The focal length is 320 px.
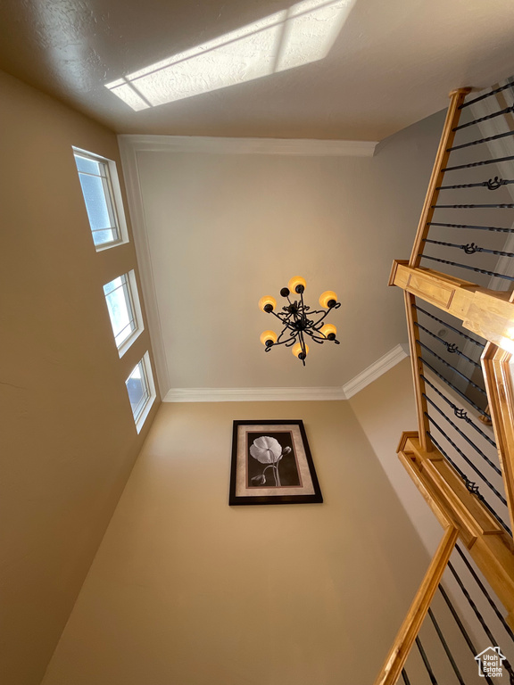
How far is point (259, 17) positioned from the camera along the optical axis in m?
1.37

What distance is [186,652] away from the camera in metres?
2.27

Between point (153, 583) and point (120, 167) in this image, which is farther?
point (120, 167)

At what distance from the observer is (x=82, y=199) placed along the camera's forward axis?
98.5 inches

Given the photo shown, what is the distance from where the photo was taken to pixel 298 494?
11.0ft

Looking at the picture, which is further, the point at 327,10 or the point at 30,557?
the point at 30,557

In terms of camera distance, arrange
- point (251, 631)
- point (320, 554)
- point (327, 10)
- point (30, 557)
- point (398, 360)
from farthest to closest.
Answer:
point (398, 360) → point (320, 554) → point (251, 631) → point (30, 557) → point (327, 10)

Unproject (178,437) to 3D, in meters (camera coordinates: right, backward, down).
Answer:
(-1.03, -4.11, 1.24)

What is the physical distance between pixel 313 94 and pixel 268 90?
31 cm

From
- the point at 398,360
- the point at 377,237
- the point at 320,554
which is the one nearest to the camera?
the point at 320,554

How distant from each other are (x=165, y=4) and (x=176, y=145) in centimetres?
193

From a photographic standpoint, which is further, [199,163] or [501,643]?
[199,163]

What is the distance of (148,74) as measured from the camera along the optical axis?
5.95 feet

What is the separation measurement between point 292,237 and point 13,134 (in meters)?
2.58

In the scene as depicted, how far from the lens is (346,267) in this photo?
3863mm

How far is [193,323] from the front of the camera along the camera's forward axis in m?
4.20

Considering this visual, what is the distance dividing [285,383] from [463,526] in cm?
317

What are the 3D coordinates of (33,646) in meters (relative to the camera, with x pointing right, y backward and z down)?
(-1.40, -1.97, 1.90)

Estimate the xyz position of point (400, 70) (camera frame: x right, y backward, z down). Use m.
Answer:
(0.81, -1.79, -1.55)

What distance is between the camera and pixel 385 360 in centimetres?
450

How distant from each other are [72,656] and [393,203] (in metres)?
4.82

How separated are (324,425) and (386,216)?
2.75 m

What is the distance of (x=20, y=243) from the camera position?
186 centimetres
